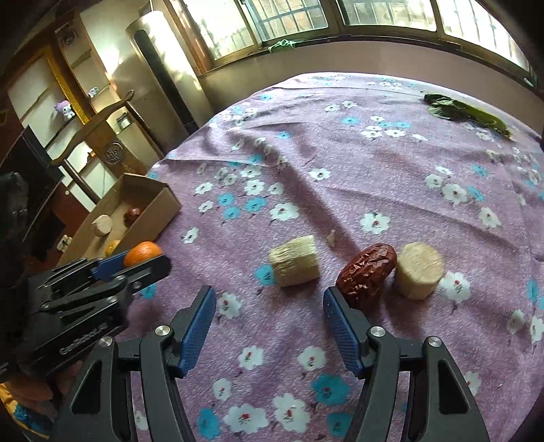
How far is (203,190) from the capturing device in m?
0.259

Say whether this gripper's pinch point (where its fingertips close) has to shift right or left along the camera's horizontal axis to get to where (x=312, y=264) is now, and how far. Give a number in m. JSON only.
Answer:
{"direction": "right", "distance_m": 0.026}

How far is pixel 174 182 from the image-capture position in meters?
0.306

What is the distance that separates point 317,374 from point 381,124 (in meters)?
0.298

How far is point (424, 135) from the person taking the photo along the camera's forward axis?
7.56 inches

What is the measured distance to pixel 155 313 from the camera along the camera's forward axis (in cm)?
16.4

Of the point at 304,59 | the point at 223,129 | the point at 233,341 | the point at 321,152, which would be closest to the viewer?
the point at 233,341

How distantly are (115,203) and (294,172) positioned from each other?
346 mm

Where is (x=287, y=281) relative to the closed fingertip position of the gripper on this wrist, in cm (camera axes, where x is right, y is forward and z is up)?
(1.1, 0.6, 0.6)

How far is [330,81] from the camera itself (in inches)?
16.12

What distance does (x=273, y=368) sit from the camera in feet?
0.365

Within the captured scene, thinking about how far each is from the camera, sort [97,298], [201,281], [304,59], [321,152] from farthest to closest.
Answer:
1. [304,59]
2. [321,152]
3. [201,281]
4. [97,298]

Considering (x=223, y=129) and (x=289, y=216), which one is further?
(x=223, y=129)

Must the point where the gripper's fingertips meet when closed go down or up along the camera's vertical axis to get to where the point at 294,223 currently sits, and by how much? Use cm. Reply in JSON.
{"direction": "up", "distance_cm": 4.6}

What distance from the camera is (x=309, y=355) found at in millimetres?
110

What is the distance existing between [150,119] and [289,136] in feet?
6.476

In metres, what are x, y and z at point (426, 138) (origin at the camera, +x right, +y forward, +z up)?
(0.201, 0.187, 0.123)

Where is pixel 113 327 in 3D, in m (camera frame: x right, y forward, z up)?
(-0.084, 0.082, -0.050)

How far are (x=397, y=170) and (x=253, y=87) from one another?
1.655 metres

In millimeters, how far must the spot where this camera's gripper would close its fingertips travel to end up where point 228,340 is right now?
48

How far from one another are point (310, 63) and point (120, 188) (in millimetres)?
1281

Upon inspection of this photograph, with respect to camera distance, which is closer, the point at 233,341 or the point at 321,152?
the point at 233,341

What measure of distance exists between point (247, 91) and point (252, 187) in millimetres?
1655

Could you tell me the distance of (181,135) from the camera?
1723 mm

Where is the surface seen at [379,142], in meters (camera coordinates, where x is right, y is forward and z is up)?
(0.131, 0.206, 0.109)

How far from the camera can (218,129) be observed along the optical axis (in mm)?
373

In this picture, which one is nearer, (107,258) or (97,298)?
(97,298)
